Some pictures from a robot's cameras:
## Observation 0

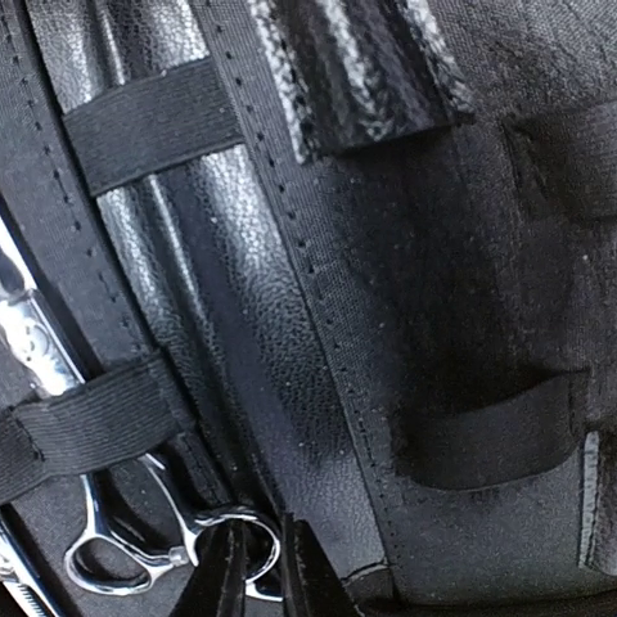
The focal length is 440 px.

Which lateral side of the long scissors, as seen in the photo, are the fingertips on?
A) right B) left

A

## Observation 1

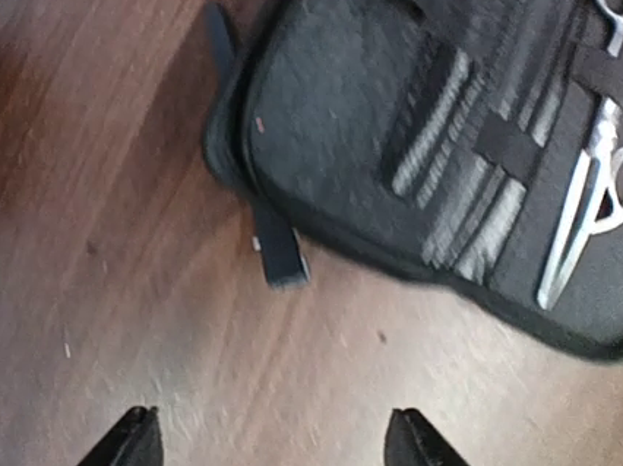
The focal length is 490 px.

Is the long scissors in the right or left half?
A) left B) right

B

